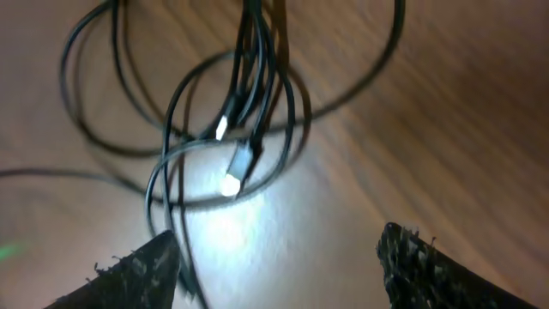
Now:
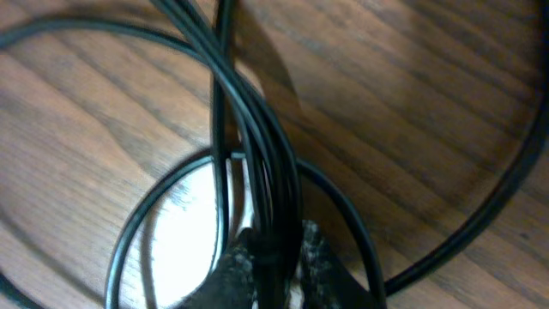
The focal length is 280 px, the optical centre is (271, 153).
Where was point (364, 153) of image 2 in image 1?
[303, 68]
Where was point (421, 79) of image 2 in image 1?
[335, 35]
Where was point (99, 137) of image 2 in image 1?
[180, 39]
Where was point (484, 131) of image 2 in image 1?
[360, 66]
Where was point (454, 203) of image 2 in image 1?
[340, 101]
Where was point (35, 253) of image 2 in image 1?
[132, 95]
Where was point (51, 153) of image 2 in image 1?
[154, 43]
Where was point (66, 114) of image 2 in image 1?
[166, 24]
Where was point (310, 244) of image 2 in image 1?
on the gripper
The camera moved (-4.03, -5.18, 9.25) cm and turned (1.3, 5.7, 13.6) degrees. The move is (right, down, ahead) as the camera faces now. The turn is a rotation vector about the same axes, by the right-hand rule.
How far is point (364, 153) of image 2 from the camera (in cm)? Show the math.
Same point in image 1: (303, 68)
Lens distortion: small
With the camera's turn undone = (303, 68) rotated by (-1.3, -5.7, -13.6) degrees = (255, 73)
Shift in x = 255 - 364 = -109 px
Pixels from centre = 255 - 271 = -16 px
Depth = (focal length * move right - pixels from centre * move ahead) / shift = (280 * (-4.03) - (-16) * 9.25) / (-109) = (-1128.4 - (-148)) / (-109) = -980.4 / (-109) = 9.0 cm
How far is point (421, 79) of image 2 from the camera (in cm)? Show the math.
Same point in image 1: (335, 35)
Lens distortion: small
With the camera's turn undone = (335, 35) rotated by (-1.3, -5.7, -13.6) degrees = (278, 36)
Shift in x = 278 - 421 = -143 px
Pixels from centre = 278 - 271 = 7 px
Depth = (focal length * move right - pixels from centre * move ahead) / shift = (280 * (-4.03) - 7 * 9.25) / (-143) = (-1128.4 - 64.75) / (-143) = -1193.15 / (-143) = 8.3 cm
